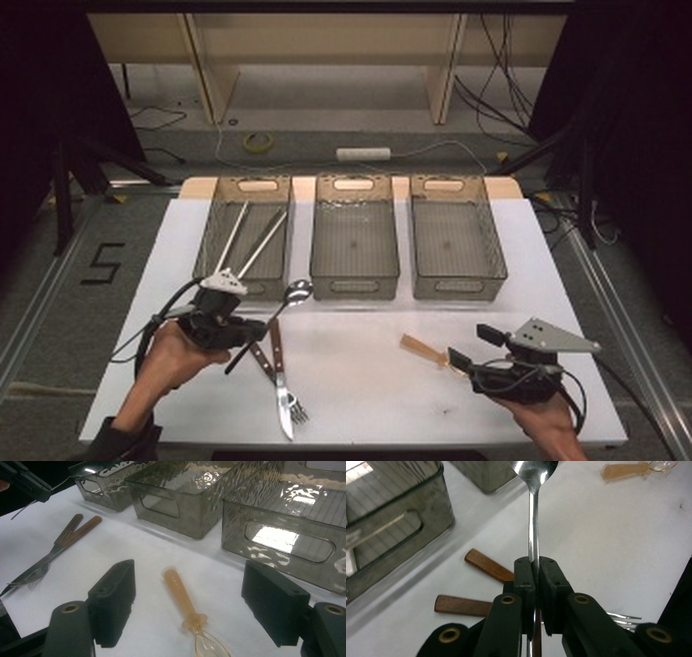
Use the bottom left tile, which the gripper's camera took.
### what is distance of the spot at (220, 583) to the camera
Give it in inches. Roughly is fine. Answer in a sentence.
The spot at (220, 583) is at a depth of 9 in.

### Estimate the distance between the camera and the spot at (31, 508). Give it in inches. Roughly is fine. Answer in a sentence.
The camera sees the spot at (31, 508) at a depth of 18 in.

### I'd like the distance from the camera to the orange plastic spoon near (179, 592). Give it in inches. Roughly is fine. Answer in a sentence.
The orange plastic spoon near (179, 592) lies at roughly 8 in from the camera.

### whats closer to the camera the spot at (145, 512) or the spot at (55, 596)
Answer in a sentence.
Of the spot at (145, 512) and the spot at (55, 596), the lower depth value goes to the spot at (55, 596).

### What is the distance between the camera and the spot at (277, 588)? Give it in inches. Roughly is fine. Answer in a sentence.
Along the camera's viewing axis, the spot at (277, 588) is 3 in out.

